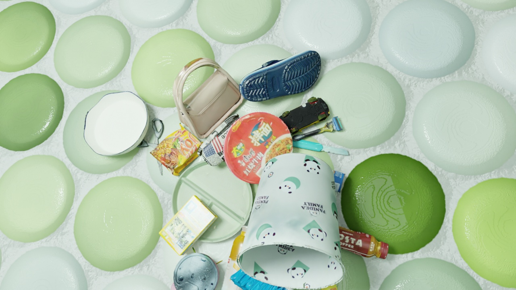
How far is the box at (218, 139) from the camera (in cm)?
103.6
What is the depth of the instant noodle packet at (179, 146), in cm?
106.1
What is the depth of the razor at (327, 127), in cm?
103.7
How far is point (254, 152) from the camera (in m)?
0.966
